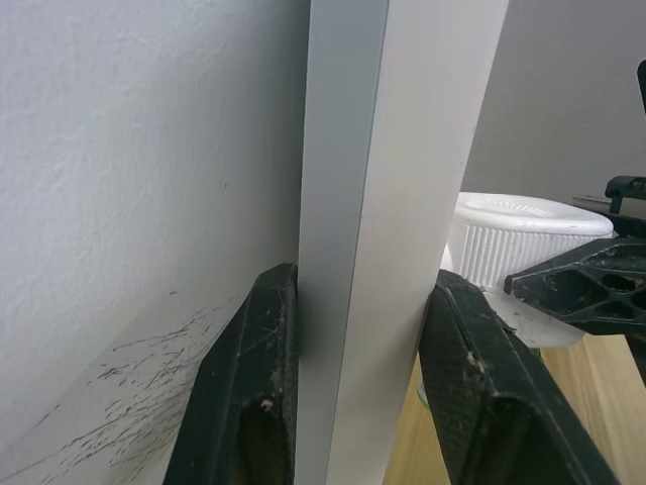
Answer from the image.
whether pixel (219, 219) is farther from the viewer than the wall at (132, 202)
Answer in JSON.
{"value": true}
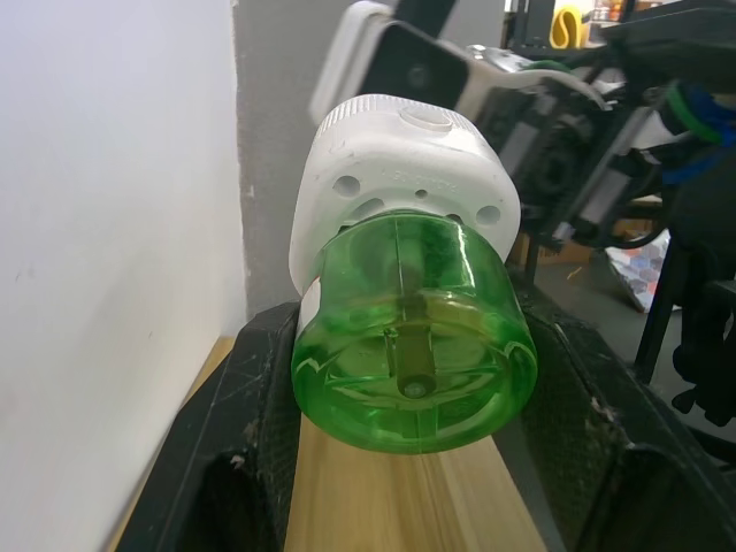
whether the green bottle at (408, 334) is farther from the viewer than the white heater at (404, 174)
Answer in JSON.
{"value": false}
